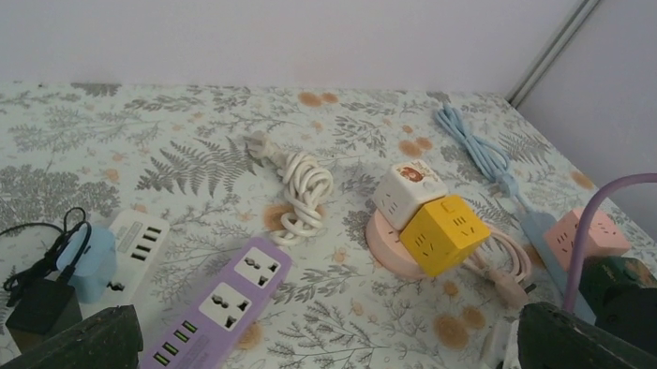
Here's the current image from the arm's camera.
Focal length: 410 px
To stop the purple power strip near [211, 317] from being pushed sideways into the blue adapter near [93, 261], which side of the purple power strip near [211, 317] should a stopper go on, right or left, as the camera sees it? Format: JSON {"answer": "left"}
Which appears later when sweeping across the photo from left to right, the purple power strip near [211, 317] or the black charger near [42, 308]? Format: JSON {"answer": "the purple power strip"}
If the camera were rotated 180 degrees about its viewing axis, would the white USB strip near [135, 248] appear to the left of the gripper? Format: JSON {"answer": "no"}
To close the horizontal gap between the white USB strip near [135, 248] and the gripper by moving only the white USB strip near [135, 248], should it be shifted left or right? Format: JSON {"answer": "right"}
